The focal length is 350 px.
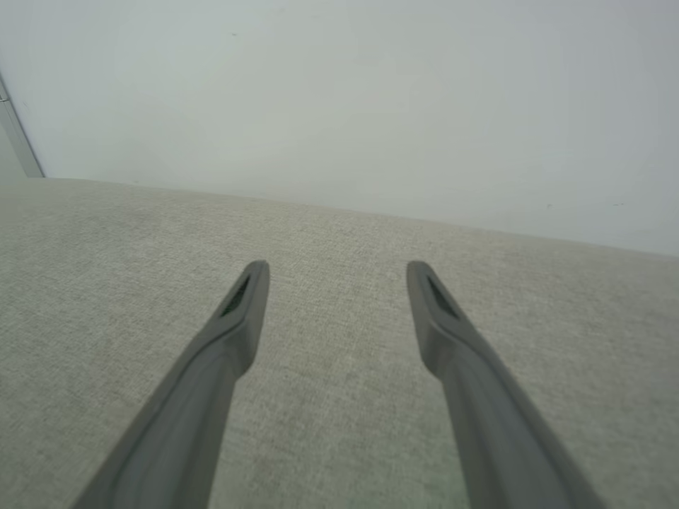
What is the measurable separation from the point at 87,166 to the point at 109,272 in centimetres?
59.7

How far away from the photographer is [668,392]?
0.139 meters

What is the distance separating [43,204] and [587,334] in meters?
0.475

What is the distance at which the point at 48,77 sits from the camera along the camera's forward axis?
1.925 feet

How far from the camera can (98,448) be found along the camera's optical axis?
12.2 cm

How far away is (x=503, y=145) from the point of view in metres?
0.399

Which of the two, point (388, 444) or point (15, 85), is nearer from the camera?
point (388, 444)

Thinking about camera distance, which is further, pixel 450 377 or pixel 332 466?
pixel 332 466

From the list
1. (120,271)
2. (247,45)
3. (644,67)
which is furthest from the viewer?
(247,45)

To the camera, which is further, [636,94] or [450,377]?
[636,94]

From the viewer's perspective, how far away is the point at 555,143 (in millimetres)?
380

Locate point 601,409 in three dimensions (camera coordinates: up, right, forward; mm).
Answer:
(-61, 102, 133)

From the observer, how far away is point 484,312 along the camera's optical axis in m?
0.184

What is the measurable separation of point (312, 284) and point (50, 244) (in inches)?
8.33

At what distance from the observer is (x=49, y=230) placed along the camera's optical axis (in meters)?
0.278

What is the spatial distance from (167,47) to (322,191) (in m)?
0.306

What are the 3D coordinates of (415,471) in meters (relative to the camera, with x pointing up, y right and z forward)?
(-0.072, 0.025, 0.115)

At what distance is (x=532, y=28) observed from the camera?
1.109 ft

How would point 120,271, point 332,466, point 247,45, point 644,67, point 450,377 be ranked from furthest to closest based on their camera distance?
point 247,45 > point 644,67 > point 120,271 > point 332,466 > point 450,377

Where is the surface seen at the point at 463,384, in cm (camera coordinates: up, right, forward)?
(-2.6, 2.5, 7.0)

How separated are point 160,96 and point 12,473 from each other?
1.804ft

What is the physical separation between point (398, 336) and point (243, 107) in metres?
0.438

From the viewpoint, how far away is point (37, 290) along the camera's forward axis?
0.203 m
